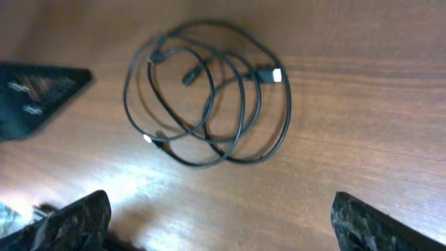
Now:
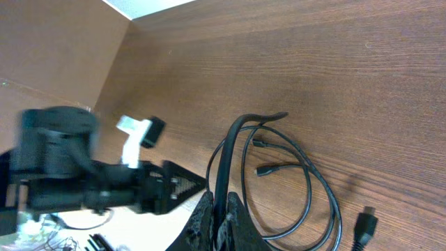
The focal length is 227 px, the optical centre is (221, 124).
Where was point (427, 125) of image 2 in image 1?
out of view
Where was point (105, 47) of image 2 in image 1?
out of view
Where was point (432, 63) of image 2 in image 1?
out of view
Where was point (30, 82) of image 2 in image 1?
out of view
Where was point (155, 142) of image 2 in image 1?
moved
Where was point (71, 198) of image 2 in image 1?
moved
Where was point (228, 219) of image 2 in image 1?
on the gripper
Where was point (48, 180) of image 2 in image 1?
moved
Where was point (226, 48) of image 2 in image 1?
out of view
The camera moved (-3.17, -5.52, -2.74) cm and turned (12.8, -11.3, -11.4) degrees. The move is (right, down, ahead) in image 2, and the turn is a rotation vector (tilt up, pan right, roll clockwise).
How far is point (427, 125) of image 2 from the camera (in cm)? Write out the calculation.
In image 1: out of view, so can't triangulate
Estimated depth: about 27.7 cm
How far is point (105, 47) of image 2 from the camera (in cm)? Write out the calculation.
In image 1: out of view, so can't triangulate
Estimated depth: about 91.7 cm
